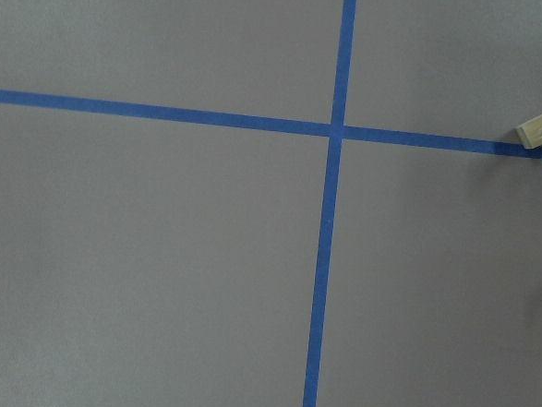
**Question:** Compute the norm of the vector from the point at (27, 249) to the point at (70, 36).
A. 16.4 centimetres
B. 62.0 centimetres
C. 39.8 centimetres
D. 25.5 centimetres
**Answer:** A

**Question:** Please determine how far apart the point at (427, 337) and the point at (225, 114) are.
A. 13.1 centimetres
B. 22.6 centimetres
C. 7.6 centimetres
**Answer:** B

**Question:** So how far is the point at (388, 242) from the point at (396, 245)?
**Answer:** 0.7 centimetres

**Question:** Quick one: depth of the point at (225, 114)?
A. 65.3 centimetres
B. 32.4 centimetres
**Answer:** B

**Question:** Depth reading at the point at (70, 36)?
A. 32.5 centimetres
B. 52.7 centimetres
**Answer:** A

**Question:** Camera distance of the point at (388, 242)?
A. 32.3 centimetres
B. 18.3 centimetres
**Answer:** A

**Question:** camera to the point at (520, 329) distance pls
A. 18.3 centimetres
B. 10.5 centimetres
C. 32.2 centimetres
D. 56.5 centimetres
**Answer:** C

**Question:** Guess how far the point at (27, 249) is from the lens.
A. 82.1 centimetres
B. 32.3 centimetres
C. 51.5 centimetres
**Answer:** B

